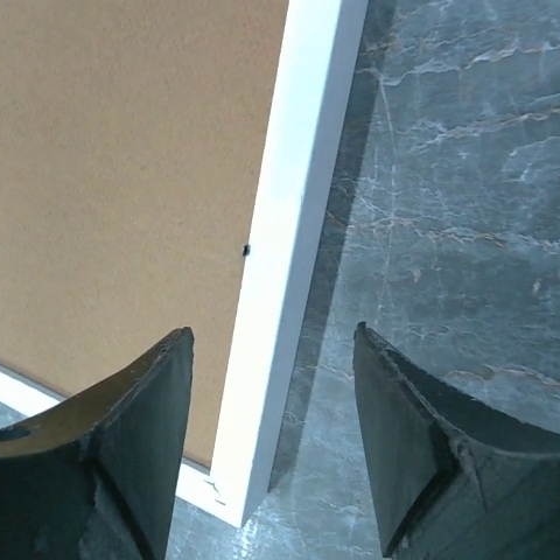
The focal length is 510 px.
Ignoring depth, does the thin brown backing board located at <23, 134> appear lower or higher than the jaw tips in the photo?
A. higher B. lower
A.
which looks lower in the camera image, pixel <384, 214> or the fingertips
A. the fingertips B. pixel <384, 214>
A.
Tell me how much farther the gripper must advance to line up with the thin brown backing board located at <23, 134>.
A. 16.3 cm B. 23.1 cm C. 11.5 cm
C.
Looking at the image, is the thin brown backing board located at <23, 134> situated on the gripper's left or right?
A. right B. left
B.
